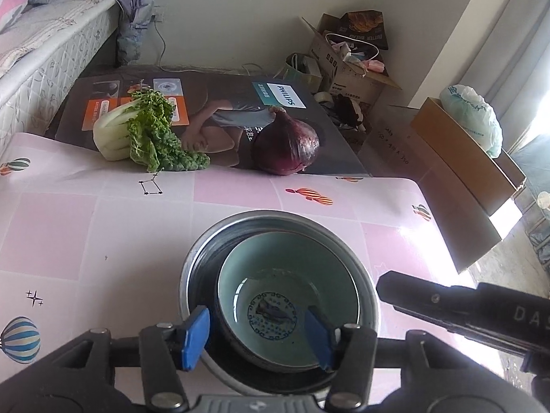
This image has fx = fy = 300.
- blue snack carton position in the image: blue snack carton not found
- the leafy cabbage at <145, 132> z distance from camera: 13.8 inches
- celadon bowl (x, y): <286, 290>
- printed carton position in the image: <214, 99>
